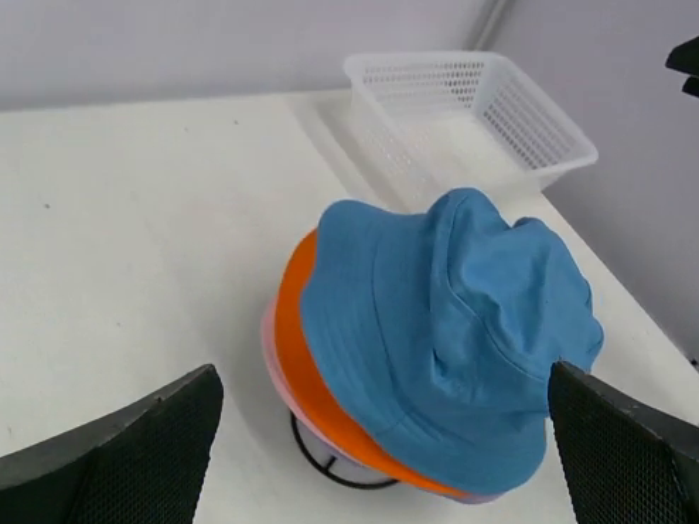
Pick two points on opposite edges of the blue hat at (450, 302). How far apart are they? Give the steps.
Actual size ≈ 16.9 cm
Endpoints: (378, 441), (498, 212)
Apparent size = √((498 - 378)² + (441 - 212)²) = 259 px
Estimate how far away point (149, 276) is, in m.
0.545
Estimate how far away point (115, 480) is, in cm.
9.1
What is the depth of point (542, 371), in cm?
32.1
